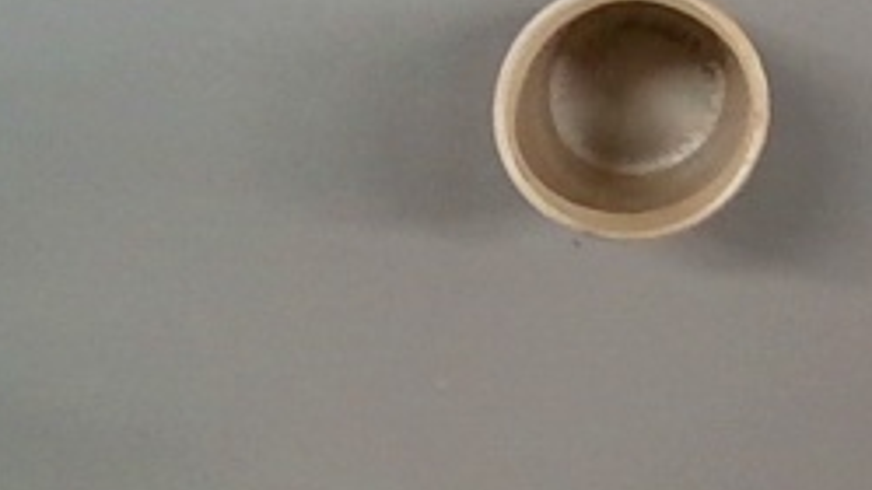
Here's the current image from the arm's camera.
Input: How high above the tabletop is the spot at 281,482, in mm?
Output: 0 mm.
